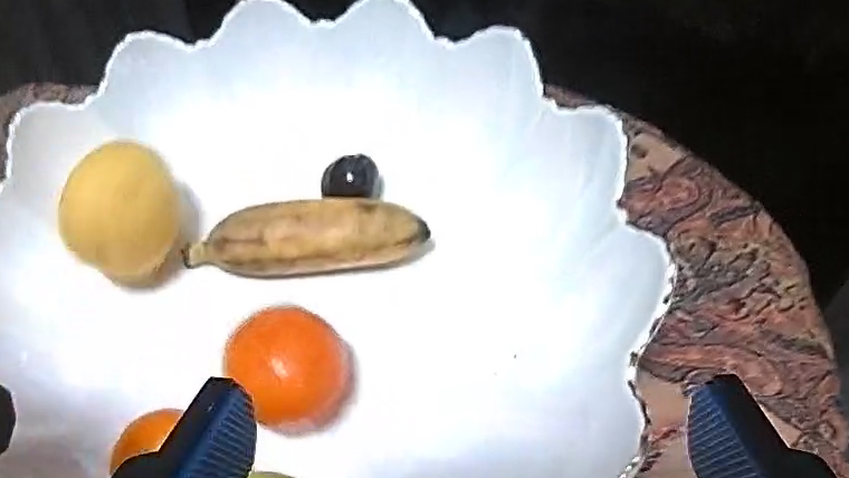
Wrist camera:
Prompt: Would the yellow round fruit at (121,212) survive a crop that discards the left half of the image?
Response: No

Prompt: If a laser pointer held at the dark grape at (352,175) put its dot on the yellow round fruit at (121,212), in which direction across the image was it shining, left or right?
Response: Left

